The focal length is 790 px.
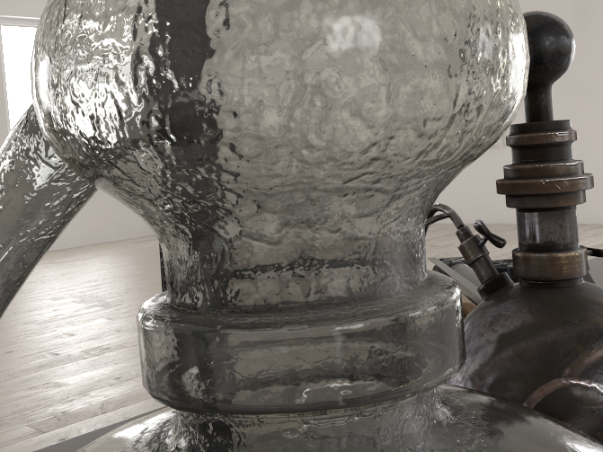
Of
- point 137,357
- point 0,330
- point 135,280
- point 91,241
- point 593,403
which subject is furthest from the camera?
point 91,241

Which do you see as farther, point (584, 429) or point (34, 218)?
point (584, 429)

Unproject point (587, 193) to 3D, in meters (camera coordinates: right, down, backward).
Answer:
(3.44, -0.39, -9.60)

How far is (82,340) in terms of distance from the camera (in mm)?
5385

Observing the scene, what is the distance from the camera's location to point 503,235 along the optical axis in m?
9.16

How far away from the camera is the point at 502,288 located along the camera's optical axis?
43 cm

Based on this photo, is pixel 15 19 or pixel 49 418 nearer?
pixel 49 418

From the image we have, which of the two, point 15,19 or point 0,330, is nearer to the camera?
point 0,330

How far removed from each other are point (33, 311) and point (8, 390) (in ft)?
8.16

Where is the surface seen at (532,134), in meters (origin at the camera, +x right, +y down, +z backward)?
(0.12, -0.05, -0.40)

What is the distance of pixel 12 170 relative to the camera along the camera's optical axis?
0.19 meters

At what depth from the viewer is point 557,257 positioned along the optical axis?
40 cm

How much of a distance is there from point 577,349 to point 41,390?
4.21 metres

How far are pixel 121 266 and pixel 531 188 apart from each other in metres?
9.09

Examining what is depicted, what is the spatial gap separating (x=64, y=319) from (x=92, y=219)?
6265mm

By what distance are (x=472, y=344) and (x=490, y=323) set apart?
0.6 inches

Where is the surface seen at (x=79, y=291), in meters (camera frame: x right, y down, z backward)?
(-2.11, 0.62, -7.55)

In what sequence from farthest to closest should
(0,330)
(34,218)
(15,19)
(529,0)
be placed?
(15,19) → (529,0) → (0,330) → (34,218)

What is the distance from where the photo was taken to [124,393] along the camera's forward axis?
160 inches

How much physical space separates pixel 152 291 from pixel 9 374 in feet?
8.58

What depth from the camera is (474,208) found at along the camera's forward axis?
10.7 m

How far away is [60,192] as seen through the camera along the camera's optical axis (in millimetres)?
195

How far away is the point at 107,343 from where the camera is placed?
522cm
